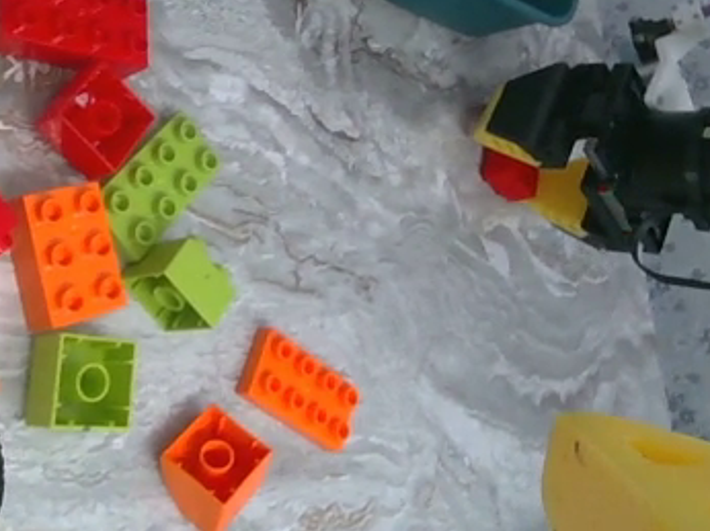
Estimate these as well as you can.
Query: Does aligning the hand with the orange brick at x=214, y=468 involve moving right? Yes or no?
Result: no
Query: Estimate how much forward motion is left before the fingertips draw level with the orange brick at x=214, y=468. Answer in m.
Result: roughly 0.165 m
